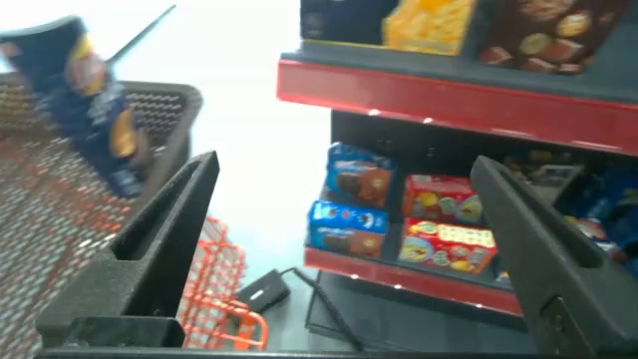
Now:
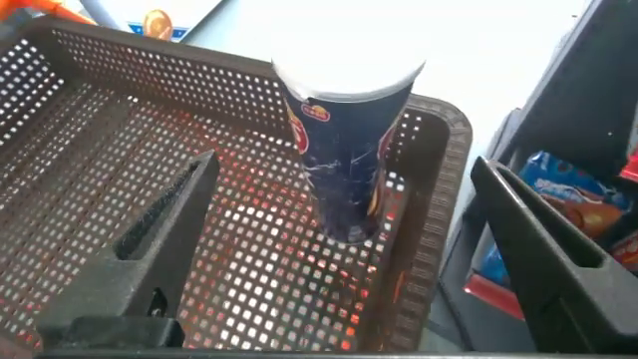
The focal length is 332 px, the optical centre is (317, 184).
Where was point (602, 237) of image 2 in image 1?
[386, 195]
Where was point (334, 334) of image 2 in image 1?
hidden
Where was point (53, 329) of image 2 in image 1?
on the gripper
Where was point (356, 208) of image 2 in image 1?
[90, 155]
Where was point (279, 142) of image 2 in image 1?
hidden
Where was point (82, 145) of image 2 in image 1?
out of view
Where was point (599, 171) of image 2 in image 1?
[374, 146]
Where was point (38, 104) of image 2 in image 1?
out of view
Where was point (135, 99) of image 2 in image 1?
out of view
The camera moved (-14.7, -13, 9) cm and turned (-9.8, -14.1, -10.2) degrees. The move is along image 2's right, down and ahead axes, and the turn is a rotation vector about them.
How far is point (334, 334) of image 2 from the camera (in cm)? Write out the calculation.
Match in image 1: hidden, so can't triangulate
Depth by eye: about 28.7 cm
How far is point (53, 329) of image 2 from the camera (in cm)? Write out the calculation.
Match in image 1: it moves with the camera, so can't triangulate
Depth by eye: about 6.3 cm
